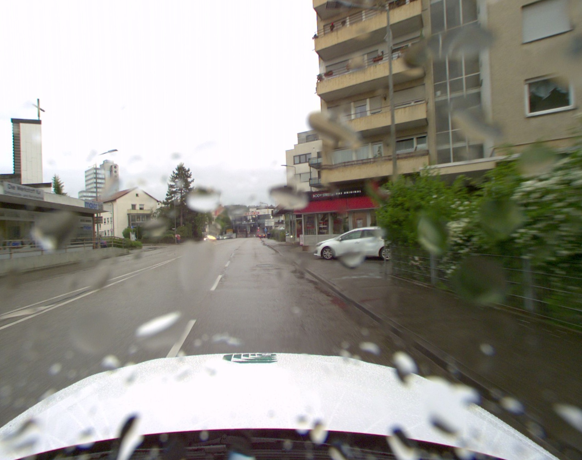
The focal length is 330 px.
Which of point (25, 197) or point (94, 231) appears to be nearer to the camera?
point (25, 197)

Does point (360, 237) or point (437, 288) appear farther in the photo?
point (360, 237)

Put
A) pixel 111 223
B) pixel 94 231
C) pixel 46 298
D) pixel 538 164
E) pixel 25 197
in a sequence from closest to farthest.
pixel 538 164 < pixel 46 298 < pixel 25 197 < pixel 94 231 < pixel 111 223

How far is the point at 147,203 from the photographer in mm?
67051

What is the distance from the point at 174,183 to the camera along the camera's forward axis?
66.2m

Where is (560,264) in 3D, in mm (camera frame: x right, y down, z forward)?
(3526, 448, 4977)

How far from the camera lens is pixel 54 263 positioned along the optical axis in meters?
17.3

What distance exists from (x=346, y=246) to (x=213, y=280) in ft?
24.7

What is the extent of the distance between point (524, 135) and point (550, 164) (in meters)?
10.6

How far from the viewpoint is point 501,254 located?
6.09m

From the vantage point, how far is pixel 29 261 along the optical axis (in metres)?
15.1

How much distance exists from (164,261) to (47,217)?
11101 mm

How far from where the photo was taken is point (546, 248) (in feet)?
16.5

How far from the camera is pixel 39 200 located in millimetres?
16212

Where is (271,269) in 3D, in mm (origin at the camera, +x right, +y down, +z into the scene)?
(-875, 1536, 12896)

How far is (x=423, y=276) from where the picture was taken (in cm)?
868

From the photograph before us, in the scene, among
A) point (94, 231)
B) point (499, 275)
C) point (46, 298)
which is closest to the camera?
point (499, 275)

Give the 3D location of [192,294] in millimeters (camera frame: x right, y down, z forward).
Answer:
(-2476, 1576, 7853)

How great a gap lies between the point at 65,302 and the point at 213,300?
11.0 feet

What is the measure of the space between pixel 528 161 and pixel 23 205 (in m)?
22.2

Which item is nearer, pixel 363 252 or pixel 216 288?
pixel 216 288

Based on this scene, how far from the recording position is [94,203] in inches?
892

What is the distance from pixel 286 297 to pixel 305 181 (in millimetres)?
44476
